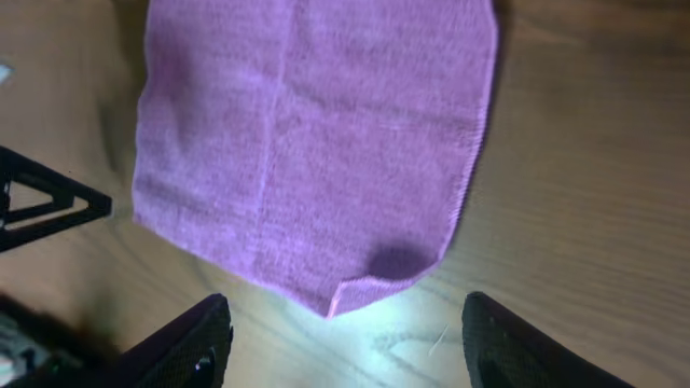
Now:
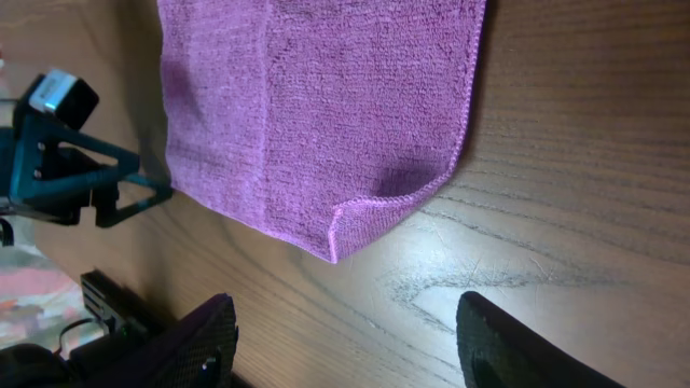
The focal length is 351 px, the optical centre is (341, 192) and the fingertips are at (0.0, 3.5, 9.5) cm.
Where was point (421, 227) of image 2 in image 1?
[404, 294]
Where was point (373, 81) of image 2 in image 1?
[377, 173]
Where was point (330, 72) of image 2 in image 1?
[336, 156]
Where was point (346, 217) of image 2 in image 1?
[351, 290]
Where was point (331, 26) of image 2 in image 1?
[343, 118]
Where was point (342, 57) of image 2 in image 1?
[350, 146]
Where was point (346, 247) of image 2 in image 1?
[344, 310]
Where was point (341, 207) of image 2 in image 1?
[347, 283]
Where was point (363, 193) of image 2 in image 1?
[361, 265]
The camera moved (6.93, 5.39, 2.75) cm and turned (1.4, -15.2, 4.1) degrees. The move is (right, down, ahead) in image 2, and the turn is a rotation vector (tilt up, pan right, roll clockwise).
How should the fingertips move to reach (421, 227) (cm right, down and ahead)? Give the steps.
Same point in image 1: (404, 294)
Lens distortion: small
Corrected for the turn = (404, 294) rotated by (-1.4, 15.2, -4.1) degrees = (517, 305)
Disparity in x = 517 − 421 = 96 px
Pixels from centre = 517 − 341 = 176 px
Depth = (focal length × move right − pixels from centre × move ahead) ÷ disparity = (351 × 6.93 − 176 × 2.75) ÷ 96 = (2432.43 − 484) ÷ 96 = 1948.43 ÷ 96 = 20.3 cm
Right of the camera = (x − centre x) × depth ÷ focal length = (421 − 341) × 20.3 ÷ 351 = 4.6 cm
Down from the camera = (y − centre y) × depth ÷ focal length = (227 − 192) × 20.3 ÷ 351 = 2.0 cm
Offset = (right, down, depth) − fingertips = (4.6, 2.0, 20.3) − (0.0, 3.5, 9.5) = (4.6, -1.5, 10.8) cm
If I closed now, would that point be between the fingertips? no
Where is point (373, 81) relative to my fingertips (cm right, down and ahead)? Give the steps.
Same point in image 1: (377, 173)
Lens distortion: small
Corrected for the turn = (377, 173) rotated by (-1.4, 15.2, -4.1) degrees = (475, 174)
Disparity in x = 475 − 373 = 102 px
Pixels from centre = 475 − 341 = 134 px
Depth = (focal length × move right − pixels from centre × move ahead) ÷ disparity = (351 × 6.93 − 134 × 2.75) ÷ 102 = (2432.43 − 368.5) ÷ 102 = 2063.93 ÷ 102 = 20.2 cm
Right of the camera = (x − centre x) × depth ÷ focal length = (373 − 341) × 20.2 ÷ 351 = 1.8 cm
Down from the camera = (y − centre y) × depth ÷ focal length = (81 − 192) × 20.2 ÷ 351 = -6.4 cm
Offset = (right, down, depth) − fingertips = (1.8, -6.4, 20.2) − (0.0, 3.5, 9.5) = (1.8, -9.9, 10.7) cm
If I closed now, would that point be between the fingertips? no
